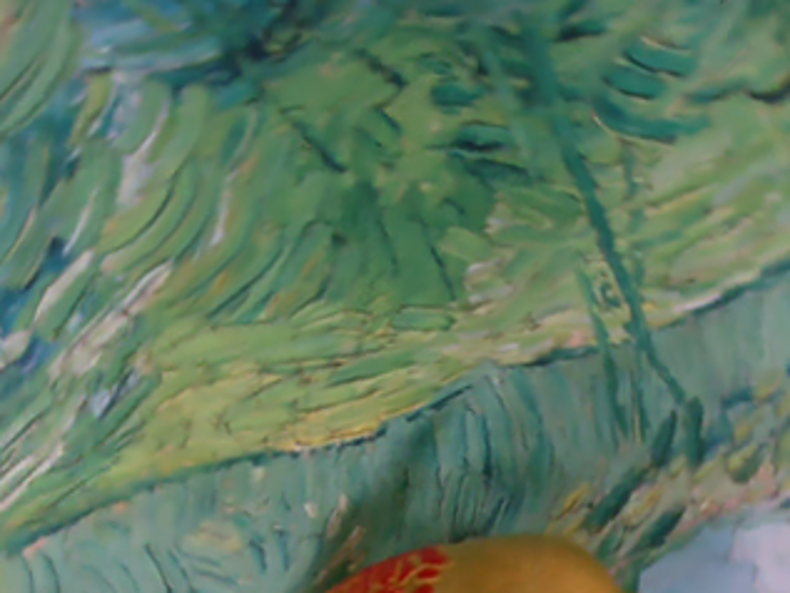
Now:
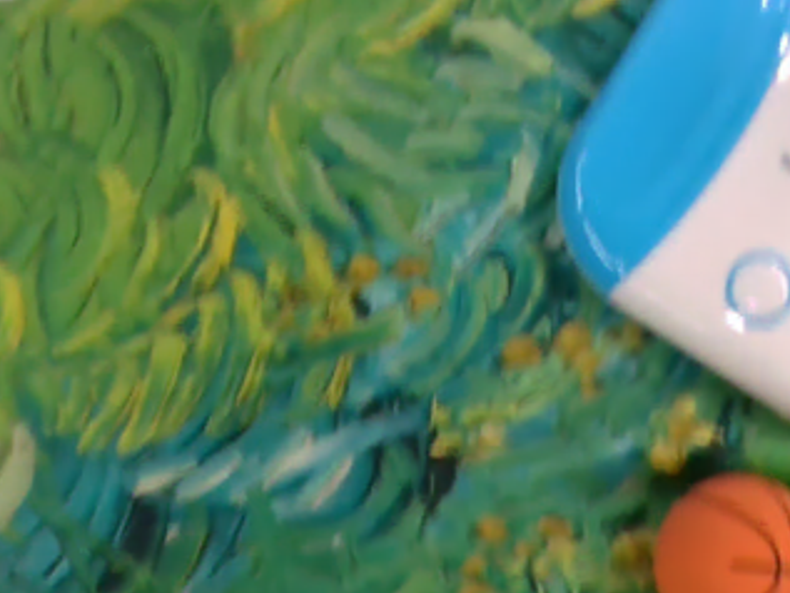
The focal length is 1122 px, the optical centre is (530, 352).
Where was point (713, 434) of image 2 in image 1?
out of view
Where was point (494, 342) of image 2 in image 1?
out of view
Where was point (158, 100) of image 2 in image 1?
out of view
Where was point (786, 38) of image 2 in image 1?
out of view
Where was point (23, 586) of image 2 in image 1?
out of view
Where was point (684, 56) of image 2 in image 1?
out of view
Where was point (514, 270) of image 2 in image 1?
out of view
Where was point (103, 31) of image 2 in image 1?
out of view
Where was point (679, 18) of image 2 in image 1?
out of view
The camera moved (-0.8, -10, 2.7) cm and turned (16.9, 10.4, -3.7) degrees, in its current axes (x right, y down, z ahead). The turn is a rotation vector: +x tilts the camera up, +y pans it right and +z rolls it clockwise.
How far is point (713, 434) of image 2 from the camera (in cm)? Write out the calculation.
In image 1: out of view, so can't triangulate
Estimated depth ≈ 43.1 cm
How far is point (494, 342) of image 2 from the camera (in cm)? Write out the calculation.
In image 1: out of view, so can't triangulate
Estimated depth ≈ 42.0 cm
